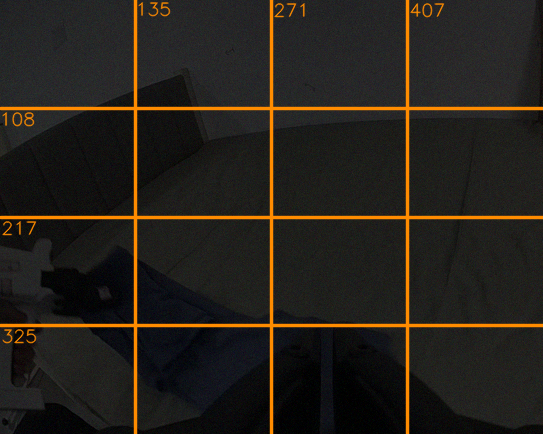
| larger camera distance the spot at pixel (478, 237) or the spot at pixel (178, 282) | the spot at pixel (178, 282) |
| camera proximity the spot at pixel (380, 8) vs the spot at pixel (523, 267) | the spot at pixel (523, 267) |
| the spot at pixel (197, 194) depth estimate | 854 mm |
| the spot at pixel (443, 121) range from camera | 905 mm |
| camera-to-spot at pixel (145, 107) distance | 1090 mm |
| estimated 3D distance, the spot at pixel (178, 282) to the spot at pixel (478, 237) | 534 mm |
